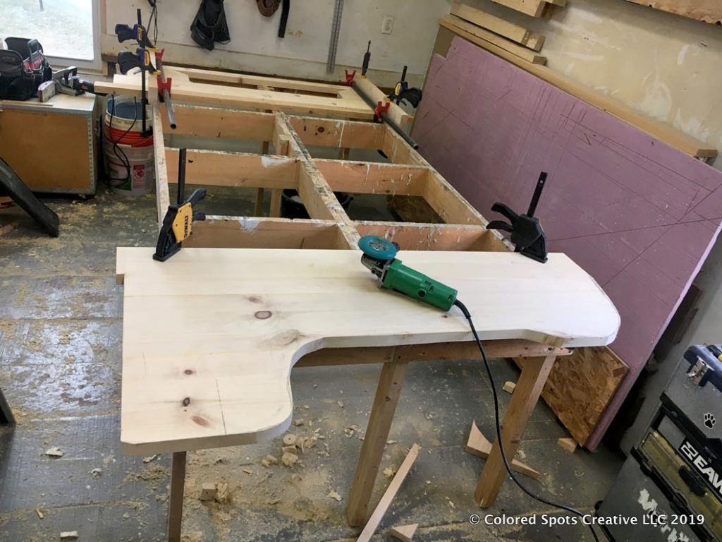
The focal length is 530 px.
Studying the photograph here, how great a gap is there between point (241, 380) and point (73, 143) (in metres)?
2.77

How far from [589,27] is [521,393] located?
5.93 feet

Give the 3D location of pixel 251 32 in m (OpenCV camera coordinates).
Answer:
(-0.75, -1.63, 3.64)

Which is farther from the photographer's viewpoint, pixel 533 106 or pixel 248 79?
pixel 248 79

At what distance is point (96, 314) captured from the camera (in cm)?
246

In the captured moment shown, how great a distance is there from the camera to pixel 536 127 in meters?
2.59

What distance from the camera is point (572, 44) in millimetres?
2600

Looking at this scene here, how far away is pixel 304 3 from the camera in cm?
364

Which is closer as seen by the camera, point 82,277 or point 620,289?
point 620,289

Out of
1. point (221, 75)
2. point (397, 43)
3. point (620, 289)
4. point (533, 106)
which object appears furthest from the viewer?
point (397, 43)

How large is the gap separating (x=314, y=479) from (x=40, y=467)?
915 millimetres

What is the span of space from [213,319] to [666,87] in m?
1.98

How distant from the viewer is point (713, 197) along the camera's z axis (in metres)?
1.77

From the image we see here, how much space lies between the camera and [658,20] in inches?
84.1

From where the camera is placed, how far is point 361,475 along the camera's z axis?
1688mm

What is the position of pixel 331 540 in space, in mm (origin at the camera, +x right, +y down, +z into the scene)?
(-95, 875, 1728)

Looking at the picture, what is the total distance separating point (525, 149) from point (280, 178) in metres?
1.24

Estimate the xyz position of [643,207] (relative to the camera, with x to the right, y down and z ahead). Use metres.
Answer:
(1.08, -0.24, 2.03)

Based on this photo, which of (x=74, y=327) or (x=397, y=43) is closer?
(x=74, y=327)

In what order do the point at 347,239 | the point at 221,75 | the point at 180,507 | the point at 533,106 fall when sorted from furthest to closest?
the point at 221,75 → the point at 533,106 → the point at 347,239 → the point at 180,507

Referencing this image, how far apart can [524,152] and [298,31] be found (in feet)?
6.45

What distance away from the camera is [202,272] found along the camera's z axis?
133cm

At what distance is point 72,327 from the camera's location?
2.35 meters
